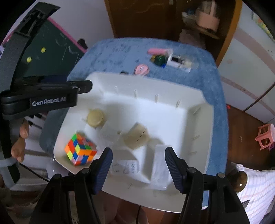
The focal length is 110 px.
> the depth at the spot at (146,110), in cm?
28.0 cm
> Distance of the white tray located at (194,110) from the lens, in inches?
9.9 in
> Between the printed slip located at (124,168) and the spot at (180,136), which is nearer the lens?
the printed slip located at (124,168)
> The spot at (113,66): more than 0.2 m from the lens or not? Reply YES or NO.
YES
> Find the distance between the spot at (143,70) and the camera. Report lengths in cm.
31.6 cm
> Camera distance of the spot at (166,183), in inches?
6.5 in
